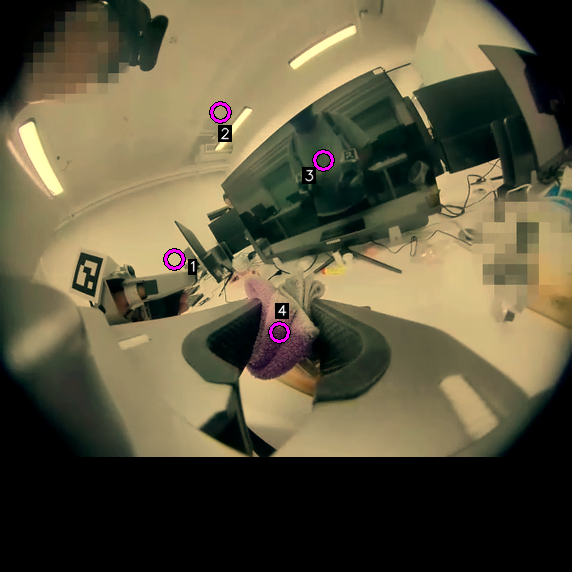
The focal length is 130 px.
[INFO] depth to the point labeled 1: 2.4 m
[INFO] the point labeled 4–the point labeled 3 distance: 0.3 m
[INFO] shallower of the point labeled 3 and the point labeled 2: the point labeled 3
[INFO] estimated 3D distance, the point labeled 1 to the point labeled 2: 3.3 m
